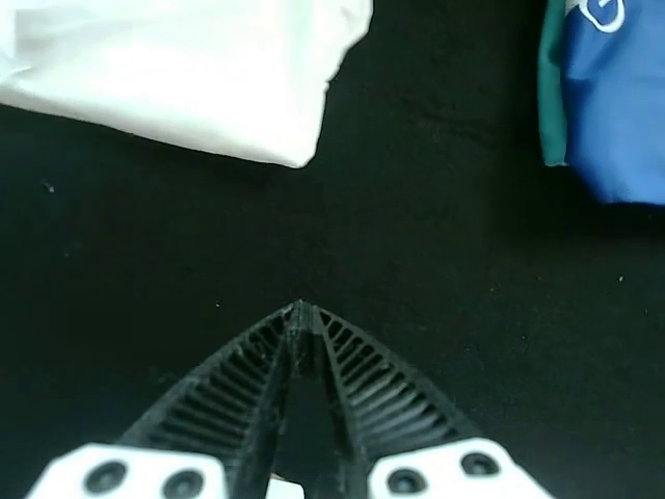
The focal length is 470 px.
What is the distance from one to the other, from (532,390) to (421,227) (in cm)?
10.6

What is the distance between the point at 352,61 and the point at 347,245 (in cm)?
9.8

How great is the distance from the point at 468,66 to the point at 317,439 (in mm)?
213

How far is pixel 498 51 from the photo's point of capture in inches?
10.16

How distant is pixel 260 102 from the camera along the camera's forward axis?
228mm

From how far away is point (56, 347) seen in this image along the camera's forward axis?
0.229 meters

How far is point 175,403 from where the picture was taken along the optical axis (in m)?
0.090

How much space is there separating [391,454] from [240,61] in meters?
0.203

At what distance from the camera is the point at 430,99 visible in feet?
0.830

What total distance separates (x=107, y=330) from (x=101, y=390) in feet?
0.096

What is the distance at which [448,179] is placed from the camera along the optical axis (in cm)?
25.2

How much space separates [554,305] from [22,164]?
11.15 inches

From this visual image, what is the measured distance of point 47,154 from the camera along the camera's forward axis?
9.14 inches

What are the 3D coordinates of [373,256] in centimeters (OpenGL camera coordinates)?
(1.6, -0.3, -24.7)

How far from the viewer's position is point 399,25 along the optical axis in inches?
9.96

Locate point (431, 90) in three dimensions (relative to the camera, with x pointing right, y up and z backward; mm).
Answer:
(48, 86, -253)

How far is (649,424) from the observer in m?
0.260

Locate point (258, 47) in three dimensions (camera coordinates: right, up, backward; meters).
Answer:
(-0.041, 0.099, -0.231)
